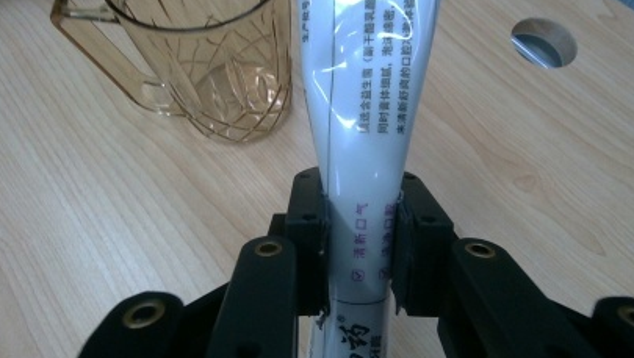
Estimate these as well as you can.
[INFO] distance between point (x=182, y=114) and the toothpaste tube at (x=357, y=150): 0.17 m
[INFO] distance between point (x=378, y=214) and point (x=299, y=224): 0.02 m
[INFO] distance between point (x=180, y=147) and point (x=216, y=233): 0.06 m
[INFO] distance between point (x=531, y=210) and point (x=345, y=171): 0.18 m
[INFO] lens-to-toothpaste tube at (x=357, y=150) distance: 0.08 m
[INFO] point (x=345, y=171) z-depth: 0.08 m
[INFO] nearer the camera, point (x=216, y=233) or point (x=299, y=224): point (x=299, y=224)
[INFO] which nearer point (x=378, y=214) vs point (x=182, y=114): point (x=378, y=214)
